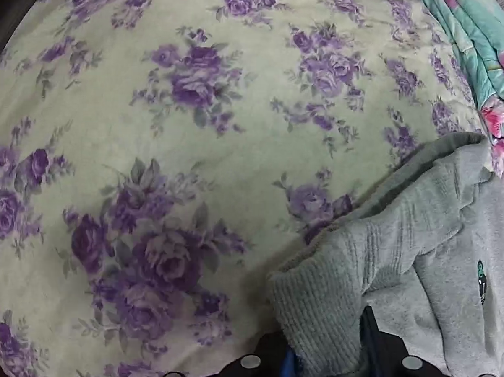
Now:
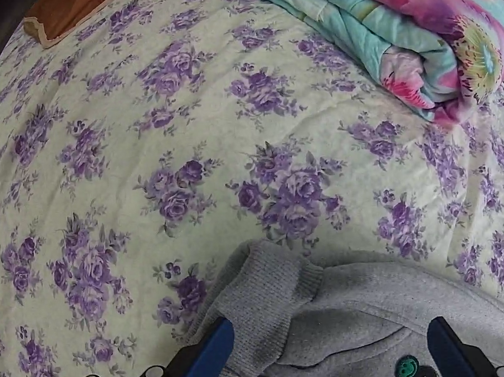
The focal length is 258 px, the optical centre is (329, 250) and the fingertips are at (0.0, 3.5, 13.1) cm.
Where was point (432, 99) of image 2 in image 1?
[502, 133]
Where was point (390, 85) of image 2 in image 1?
[487, 112]
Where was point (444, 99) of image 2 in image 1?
out of view
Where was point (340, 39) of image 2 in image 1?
[467, 70]
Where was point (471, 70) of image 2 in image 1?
out of view
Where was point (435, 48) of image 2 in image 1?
out of view
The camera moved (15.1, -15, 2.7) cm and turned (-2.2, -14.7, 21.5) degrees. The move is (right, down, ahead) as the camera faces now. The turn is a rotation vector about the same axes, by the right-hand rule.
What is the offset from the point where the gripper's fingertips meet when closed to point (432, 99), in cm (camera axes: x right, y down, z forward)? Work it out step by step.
Same point in image 1: (502, 133)
Lens distortion: too large to triangulate
Depth ≈ 20.4 cm
Right of the camera ≈ 10.0 cm
Down from the camera ≈ -14.8 cm
Offset = (right, down, depth) - fingertips = (10.0, -14.8, 20.4) - (0.0, 3.5, 13.1) = (10.0, -18.3, 7.3) cm
Between the fingers? no
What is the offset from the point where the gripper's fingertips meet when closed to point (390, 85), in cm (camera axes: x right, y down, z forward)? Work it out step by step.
Same point in image 1: (487, 112)
Lens distortion: too large to triangulate
Depth ≈ 20.0 cm
Right of the camera ≈ 5.7 cm
Down from the camera ≈ -15.5 cm
Offset = (right, down, depth) - fingertips = (5.7, -15.5, 20.0) - (0.0, 3.5, 13.1) = (5.7, -19.0, 6.9) cm
Between the fingers? no
